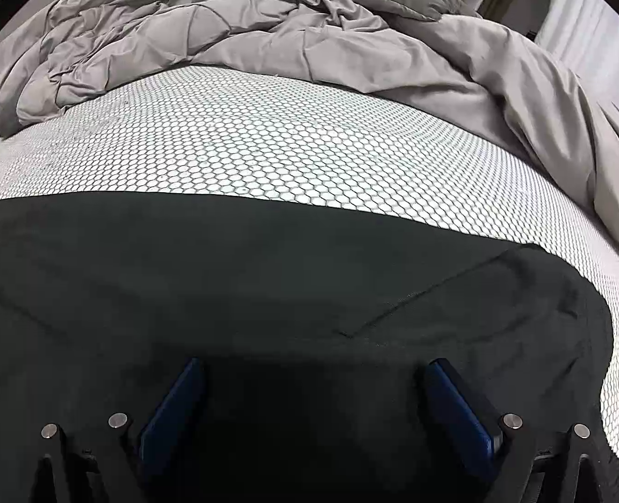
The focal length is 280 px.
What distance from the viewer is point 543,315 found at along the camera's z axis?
13.8cm

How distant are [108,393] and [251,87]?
0.347 meters

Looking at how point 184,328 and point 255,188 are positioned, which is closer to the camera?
point 184,328

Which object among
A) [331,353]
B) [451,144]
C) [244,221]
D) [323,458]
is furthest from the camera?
[451,144]

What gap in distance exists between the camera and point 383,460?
0.083 m

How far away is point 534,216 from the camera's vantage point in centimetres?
22.0

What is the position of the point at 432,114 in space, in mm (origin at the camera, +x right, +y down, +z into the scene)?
(163, -188, 324)

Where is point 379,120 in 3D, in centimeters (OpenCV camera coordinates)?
(7.5, -14.5, 27.9)

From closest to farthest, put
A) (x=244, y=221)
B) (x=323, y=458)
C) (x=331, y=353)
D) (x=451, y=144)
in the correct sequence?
(x=323, y=458)
(x=331, y=353)
(x=244, y=221)
(x=451, y=144)

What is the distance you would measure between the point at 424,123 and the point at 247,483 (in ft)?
1.203

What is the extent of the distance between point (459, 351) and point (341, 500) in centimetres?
8.9

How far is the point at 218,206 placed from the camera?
167 mm

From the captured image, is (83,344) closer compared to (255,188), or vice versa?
(83,344)

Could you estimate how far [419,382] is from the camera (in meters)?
0.107

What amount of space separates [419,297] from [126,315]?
0.148 metres

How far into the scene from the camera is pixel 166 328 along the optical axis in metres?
0.112

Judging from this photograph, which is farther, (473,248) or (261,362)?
(473,248)

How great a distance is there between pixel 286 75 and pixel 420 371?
38.5 centimetres

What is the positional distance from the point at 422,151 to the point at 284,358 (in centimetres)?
23.4

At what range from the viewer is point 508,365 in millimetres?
115

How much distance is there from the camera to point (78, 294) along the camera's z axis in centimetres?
11.6

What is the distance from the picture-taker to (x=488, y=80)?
283 mm

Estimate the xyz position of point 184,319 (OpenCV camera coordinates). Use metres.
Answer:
(-0.057, 0.030, 0.116)
